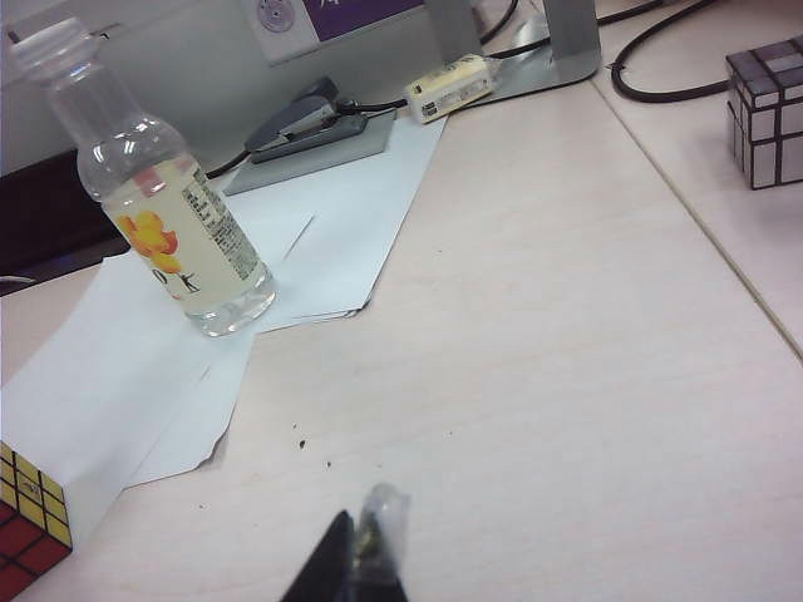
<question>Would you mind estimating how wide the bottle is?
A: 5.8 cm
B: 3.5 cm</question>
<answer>A</answer>
